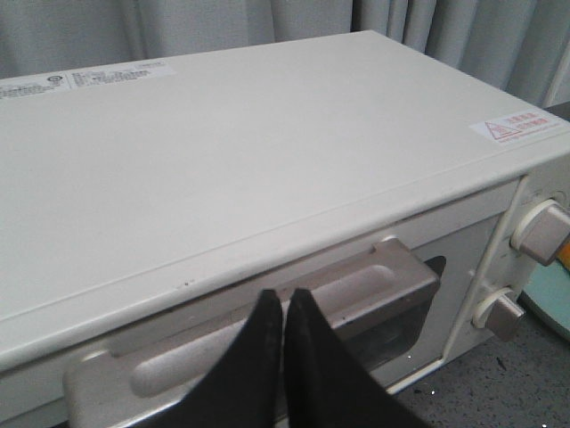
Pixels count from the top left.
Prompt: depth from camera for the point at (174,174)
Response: ~18.9 cm.

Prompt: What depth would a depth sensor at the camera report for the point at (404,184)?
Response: ~19.1 cm.

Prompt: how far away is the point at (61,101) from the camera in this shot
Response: ~23.9 cm.

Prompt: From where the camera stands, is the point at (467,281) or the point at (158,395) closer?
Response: The point at (158,395).

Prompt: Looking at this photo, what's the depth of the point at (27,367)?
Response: ~12.7 cm.

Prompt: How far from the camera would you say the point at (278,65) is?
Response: ~29.4 cm.

